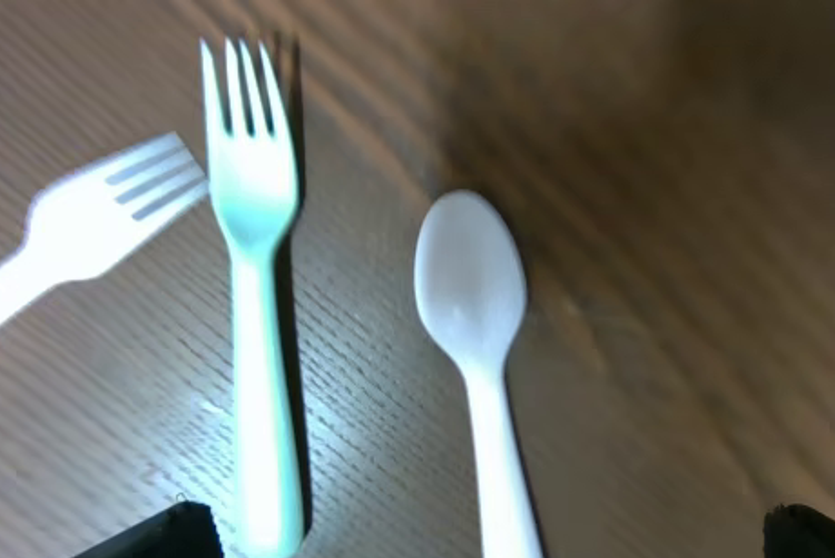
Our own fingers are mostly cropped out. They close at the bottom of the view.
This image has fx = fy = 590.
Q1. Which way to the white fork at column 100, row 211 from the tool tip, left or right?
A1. Left.

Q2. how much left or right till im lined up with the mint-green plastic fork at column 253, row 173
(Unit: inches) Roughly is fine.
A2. 3 in to the left.

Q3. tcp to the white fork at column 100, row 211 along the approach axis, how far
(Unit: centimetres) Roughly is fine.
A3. About 10 cm.

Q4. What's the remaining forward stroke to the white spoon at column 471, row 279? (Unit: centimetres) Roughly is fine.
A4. About 10 cm.

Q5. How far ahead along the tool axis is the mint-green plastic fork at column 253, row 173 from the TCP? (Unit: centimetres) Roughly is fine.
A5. About 11 cm.

